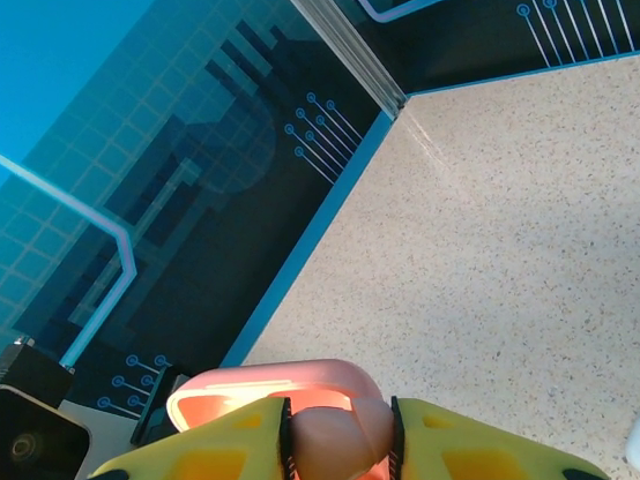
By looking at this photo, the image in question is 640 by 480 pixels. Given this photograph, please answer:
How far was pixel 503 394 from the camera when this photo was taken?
408 mm

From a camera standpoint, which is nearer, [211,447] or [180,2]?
[211,447]

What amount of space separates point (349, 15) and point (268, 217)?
38.2 cm

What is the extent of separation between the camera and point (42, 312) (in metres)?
0.640

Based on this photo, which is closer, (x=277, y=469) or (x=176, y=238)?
(x=277, y=469)

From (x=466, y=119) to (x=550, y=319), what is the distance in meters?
0.379

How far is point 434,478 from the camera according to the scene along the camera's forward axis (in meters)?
0.059

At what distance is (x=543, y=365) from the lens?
0.398 m

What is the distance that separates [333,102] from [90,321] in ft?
1.833

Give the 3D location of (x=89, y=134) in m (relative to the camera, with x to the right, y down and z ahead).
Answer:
(-0.324, -0.148, 0.649)

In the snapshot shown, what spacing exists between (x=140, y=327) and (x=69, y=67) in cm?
38.6

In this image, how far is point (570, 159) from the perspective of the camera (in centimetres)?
51.1

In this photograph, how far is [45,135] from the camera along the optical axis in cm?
62.1

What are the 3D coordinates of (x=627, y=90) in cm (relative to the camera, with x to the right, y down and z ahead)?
(35.6, -17.3, 51.2)

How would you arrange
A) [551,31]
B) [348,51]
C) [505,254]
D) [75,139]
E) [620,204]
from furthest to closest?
[348,51]
[75,139]
[551,31]
[505,254]
[620,204]

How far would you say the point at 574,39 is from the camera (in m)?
0.591

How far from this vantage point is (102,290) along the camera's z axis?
679 millimetres

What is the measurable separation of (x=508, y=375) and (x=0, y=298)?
639 millimetres

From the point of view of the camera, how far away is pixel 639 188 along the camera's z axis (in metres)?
0.432

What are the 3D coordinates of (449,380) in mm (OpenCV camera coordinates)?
(133, 144, 454)

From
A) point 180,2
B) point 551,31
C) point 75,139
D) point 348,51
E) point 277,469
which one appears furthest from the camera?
point 348,51

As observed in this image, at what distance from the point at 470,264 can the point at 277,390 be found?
46.4cm

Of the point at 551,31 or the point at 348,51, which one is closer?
the point at 551,31
